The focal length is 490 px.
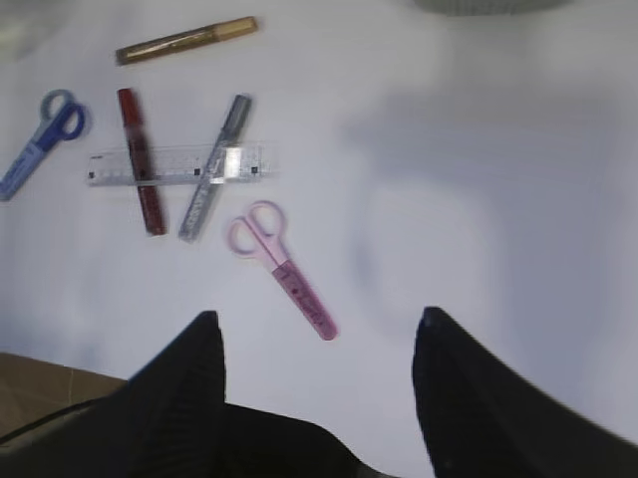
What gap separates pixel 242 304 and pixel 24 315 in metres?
0.217

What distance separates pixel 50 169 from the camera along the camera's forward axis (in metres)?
0.451

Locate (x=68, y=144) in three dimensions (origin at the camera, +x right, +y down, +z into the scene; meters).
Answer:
(-0.229, -0.069, 0.446)

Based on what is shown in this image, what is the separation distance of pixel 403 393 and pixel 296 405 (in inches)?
3.31

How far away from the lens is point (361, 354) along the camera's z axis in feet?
1.220

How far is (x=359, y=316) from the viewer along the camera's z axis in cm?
37.3

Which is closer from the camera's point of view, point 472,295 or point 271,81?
point 472,295

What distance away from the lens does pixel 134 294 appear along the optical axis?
1.393 feet

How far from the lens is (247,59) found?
1.322 feet

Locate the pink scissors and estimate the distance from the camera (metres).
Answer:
(280,267), 0.387 metres

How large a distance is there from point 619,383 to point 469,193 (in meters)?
0.159

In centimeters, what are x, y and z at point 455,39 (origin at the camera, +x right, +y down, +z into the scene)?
(9.8, -13.3, 36.1)

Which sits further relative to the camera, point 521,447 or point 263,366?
point 263,366

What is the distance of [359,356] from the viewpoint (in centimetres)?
37.2

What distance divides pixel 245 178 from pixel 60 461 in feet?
1.117

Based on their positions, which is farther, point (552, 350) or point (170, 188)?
point (170, 188)

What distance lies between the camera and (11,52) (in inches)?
18.31

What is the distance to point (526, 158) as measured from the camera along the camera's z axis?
345 millimetres
